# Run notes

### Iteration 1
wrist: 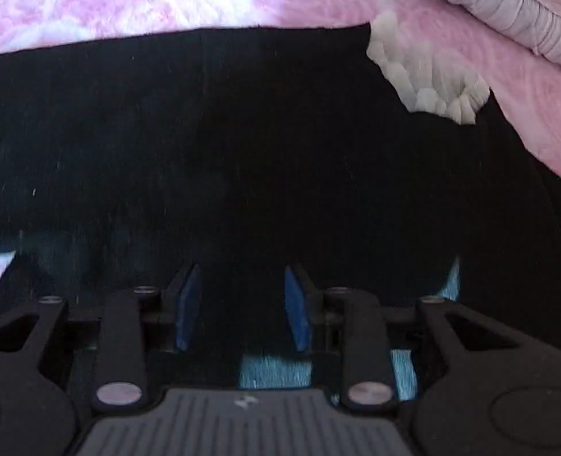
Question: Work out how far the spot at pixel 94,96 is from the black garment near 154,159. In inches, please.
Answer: 2.1 in.

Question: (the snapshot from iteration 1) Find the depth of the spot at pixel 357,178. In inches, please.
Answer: 9.7 in.


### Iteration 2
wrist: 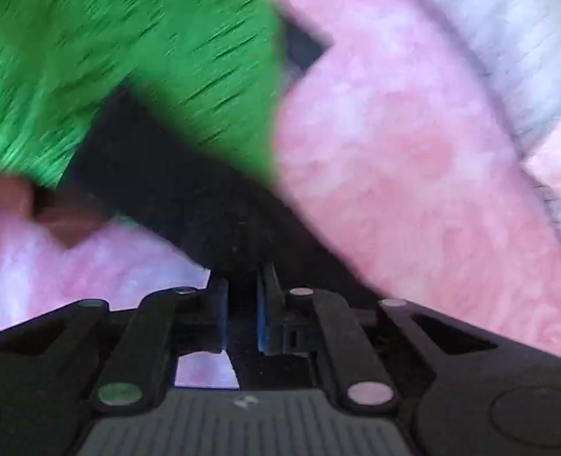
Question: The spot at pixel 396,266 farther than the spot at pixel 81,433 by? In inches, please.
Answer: 9.6 in.


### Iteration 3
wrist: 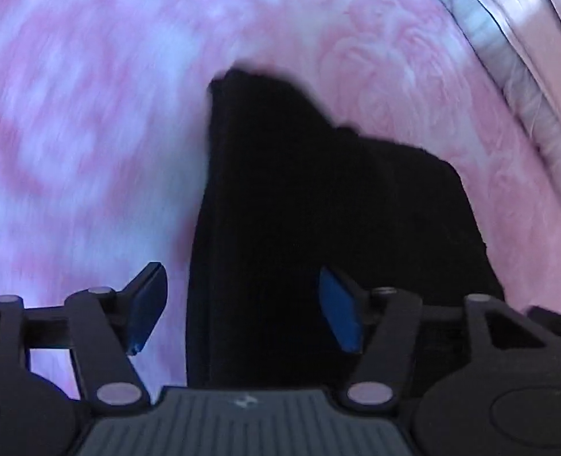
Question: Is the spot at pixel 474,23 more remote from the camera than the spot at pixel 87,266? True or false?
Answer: True.

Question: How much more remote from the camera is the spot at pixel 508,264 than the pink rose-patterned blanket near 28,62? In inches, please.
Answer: 11.8 in.

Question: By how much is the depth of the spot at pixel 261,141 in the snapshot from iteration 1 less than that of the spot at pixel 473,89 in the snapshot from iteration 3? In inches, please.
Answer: 9.2 in.

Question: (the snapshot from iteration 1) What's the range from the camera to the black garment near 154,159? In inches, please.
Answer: 8.2 in.

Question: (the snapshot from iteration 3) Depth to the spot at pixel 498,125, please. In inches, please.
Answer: 19.6 in.

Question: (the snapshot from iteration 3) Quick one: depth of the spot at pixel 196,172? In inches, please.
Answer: 7.5 in.

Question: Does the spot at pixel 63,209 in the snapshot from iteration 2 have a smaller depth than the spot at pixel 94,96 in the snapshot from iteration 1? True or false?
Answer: True.

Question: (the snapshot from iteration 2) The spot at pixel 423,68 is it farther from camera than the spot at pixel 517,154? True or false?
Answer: False.

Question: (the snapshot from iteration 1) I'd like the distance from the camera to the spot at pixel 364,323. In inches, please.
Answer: 3.6 in.

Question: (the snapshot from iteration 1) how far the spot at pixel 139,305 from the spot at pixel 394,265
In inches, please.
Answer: 6.5 in.

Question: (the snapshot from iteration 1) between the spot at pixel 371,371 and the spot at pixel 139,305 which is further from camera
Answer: The spot at pixel 139,305.

